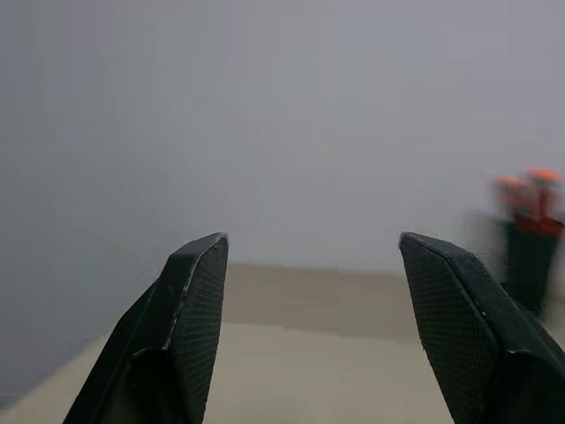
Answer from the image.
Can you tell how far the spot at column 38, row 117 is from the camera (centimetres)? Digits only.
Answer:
79.7
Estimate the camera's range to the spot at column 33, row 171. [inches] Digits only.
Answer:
31.8
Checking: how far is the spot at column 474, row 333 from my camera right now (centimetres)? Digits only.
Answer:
6.3
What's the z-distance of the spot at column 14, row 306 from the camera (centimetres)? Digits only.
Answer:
86.8
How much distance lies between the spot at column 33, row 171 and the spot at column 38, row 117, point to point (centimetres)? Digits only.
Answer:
12.8
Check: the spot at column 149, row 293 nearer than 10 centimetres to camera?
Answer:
yes
